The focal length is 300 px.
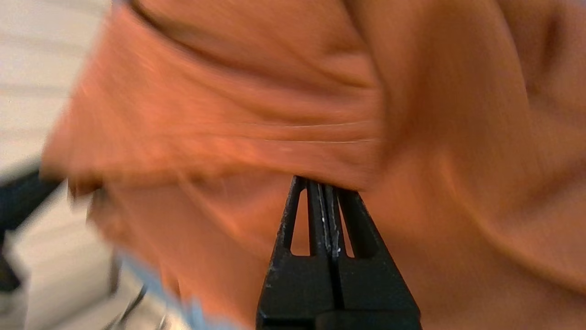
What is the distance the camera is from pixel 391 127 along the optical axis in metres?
0.124

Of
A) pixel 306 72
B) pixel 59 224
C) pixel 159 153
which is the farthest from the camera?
pixel 59 224

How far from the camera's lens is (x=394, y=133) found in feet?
0.411

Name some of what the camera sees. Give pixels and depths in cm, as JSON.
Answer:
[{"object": "brown cloth", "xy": [274, 115], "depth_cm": 13.5}]

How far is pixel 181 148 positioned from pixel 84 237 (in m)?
1.285

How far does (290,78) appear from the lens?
13.2cm

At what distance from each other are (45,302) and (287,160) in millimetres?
1409

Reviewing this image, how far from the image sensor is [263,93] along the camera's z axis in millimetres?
133

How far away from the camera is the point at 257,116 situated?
140 mm

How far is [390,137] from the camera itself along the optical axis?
12.6 centimetres

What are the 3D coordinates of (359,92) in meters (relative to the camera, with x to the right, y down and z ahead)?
(0.027, -0.031, 0.123)

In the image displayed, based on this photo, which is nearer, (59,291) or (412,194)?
(412,194)

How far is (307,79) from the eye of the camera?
129mm

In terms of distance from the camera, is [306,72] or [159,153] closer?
[306,72]

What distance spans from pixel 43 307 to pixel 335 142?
143.7 cm

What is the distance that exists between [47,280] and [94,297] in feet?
0.841

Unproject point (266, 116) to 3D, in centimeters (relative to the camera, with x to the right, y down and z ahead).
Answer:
(-1.3, -2.3, 13.8)

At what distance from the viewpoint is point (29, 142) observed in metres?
0.874
